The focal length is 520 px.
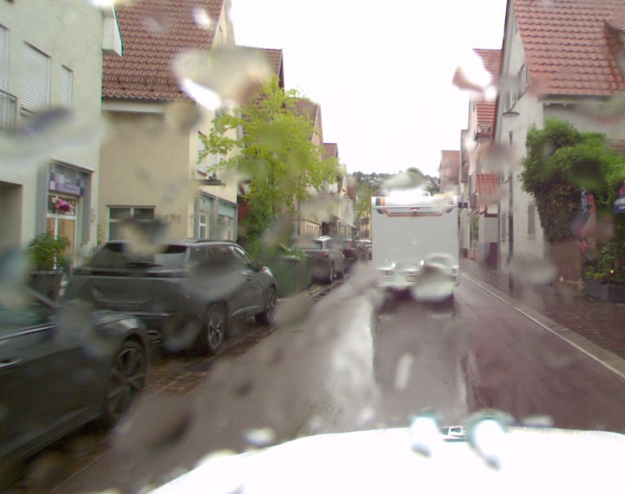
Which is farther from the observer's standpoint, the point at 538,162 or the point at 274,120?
the point at 274,120

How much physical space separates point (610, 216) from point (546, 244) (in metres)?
4.70

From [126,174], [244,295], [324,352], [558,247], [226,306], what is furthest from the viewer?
[126,174]

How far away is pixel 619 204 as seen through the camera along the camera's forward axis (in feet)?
31.9

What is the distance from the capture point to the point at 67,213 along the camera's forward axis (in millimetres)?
13418

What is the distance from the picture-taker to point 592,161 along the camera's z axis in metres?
11.1

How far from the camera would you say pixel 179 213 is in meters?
19.0

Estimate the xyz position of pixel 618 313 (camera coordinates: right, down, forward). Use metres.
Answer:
(5.73, 1.26, 8.70)

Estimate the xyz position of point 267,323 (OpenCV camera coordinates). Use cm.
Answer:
(-68, 137, 1009)

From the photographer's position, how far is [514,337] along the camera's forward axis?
24.6 feet

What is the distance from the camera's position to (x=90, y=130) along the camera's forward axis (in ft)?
47.8

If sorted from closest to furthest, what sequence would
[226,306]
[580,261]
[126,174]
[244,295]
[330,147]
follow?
1. [226,306]
2. [244,295]
3. [580,261]
4. [126,174]
5. [330,147]

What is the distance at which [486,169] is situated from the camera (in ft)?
95.2

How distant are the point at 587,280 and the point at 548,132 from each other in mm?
4005

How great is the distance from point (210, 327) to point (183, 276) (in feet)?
2.36

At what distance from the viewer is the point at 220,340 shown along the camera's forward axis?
7277mm

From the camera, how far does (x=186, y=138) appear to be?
1904 centimetres

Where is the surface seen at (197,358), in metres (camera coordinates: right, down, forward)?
(-1.31, 1.37, 7.19)

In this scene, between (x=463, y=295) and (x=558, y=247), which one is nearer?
(x=463, y=295)

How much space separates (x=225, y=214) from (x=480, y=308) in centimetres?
1507

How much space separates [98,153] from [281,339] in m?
8.58

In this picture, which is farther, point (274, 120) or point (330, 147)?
point (330, 147)

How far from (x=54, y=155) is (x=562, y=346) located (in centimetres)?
1128
